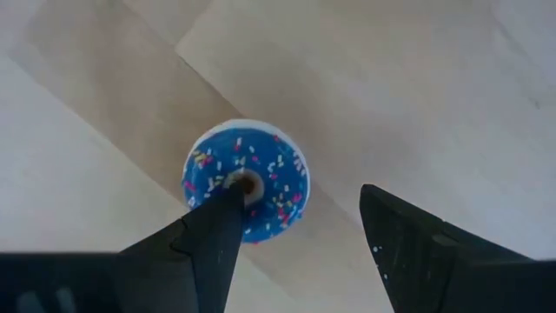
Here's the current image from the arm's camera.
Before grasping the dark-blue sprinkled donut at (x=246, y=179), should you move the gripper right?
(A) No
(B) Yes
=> (A) No
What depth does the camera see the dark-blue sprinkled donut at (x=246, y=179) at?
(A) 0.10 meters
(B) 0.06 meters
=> (A) 0.10 meters
